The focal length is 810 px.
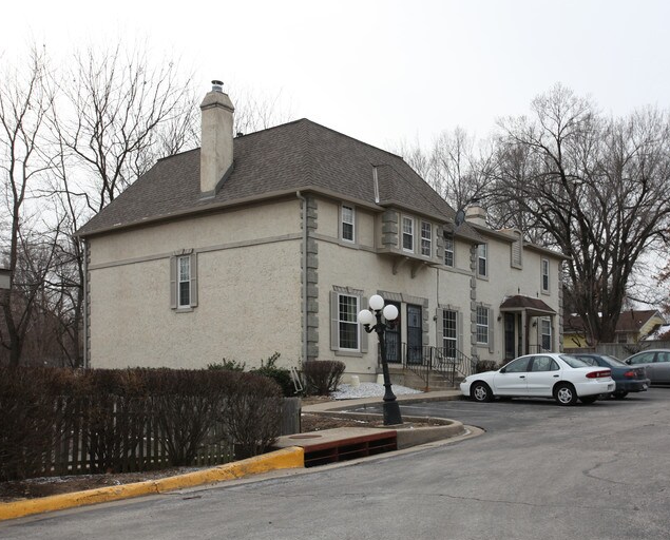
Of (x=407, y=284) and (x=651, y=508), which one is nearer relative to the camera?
(x=651, y=508)

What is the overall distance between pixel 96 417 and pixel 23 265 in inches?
1399

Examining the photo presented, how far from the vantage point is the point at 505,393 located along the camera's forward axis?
884 inches

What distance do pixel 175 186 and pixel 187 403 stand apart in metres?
18.7

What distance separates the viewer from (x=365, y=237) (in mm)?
26675

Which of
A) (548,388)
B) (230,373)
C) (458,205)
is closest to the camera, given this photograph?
(230,373)

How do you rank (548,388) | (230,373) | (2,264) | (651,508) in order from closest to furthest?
(651,508) → (230,373) → (548,388) → (2,264)

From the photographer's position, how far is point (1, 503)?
8882 mm

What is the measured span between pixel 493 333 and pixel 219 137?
584 inches

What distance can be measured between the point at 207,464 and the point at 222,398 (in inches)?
40.7

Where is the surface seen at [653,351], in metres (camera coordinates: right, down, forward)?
(12.11, 3.11, 30.80)

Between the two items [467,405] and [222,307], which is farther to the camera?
[222,307]

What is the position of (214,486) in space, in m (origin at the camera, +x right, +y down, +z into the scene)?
(-1.61, 2.90, 10.83)

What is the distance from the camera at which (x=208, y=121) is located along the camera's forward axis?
27.2m

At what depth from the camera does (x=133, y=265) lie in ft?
96.2

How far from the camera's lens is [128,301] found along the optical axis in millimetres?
29289

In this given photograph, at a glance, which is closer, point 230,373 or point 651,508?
point 651,508

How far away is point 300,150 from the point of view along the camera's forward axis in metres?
26.9

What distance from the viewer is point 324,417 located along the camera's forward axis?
714 inches

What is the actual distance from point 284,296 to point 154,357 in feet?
20.8

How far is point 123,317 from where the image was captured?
29413 mm

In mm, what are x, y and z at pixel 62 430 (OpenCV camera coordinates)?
(-3569, 2110, 10617)

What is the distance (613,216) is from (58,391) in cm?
3945
